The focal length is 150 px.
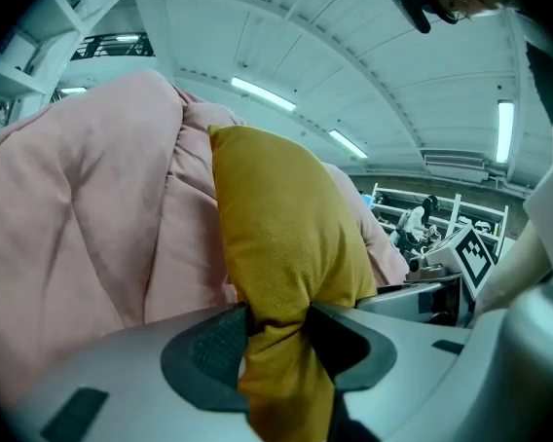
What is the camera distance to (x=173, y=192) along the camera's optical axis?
7.97 inches

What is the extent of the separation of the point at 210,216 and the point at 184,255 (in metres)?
0.076

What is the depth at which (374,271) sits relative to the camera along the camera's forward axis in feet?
0.944

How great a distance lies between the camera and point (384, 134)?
104.23 inches

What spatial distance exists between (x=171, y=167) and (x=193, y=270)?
0.551ft

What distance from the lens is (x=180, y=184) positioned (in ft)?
0.702

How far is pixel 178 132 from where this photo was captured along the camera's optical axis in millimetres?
218

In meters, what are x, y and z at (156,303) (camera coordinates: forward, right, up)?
(0.130, -0.142, -0.094)

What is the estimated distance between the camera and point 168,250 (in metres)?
0.168

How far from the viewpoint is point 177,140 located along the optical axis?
21.9 centimetres

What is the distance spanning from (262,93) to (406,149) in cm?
343.2

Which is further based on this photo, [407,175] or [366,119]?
[407,175]

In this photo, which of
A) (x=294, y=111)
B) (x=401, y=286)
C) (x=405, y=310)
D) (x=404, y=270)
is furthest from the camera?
(x=294, y=111)

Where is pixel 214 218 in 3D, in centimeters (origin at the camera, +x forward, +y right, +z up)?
(23.3, -10.1, 0.5)

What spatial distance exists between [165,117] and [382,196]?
4.279 meters

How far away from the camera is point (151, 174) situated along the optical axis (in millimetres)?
147

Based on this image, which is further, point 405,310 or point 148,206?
point 148,206

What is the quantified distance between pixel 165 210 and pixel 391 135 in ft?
13.343

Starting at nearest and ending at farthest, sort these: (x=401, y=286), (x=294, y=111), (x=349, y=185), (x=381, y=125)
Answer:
(x=401, y=286) → (x=349, y=185) → (x=381, y=125) → (x=294, y=111)

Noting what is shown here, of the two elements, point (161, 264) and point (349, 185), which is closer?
point (161, 264)

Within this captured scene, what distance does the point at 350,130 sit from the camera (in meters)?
3.118

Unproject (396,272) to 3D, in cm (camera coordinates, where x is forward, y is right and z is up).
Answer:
(27.0, 27.7, -11.5)

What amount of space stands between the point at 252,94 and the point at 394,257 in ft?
11.573
